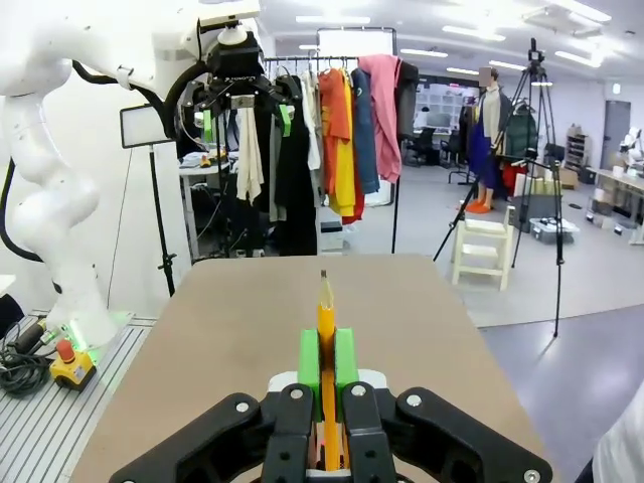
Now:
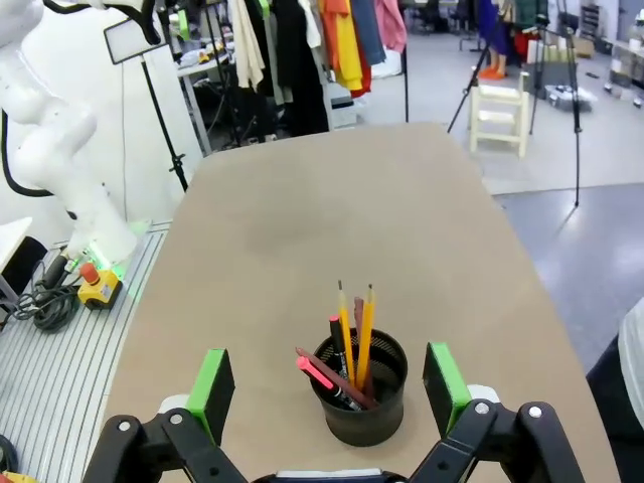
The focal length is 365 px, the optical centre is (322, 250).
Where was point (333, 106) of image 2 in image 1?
[322, 229]
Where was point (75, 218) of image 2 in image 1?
[60, 292]
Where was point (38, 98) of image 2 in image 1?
[49, 159]
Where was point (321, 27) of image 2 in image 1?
[322, 150]
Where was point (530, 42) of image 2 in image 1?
[518, 175]
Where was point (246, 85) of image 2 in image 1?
[243, 197]
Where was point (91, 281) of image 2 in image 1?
[65, 359]
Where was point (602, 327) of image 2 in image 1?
[577, 452]
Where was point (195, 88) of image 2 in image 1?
[193, 190]
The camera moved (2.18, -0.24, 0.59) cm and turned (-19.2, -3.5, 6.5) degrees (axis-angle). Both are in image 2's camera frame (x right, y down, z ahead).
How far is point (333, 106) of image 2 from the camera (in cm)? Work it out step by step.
Same point in image 1: (322, 229)
Lens distortion: too large to triangulate
Depth by eye ~ 318.6 cm
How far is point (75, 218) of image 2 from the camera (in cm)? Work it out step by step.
Same point in image 1: (60, 292)
Lens distortion: too large to triangulate
Depth by eye ~ 72.5 cm
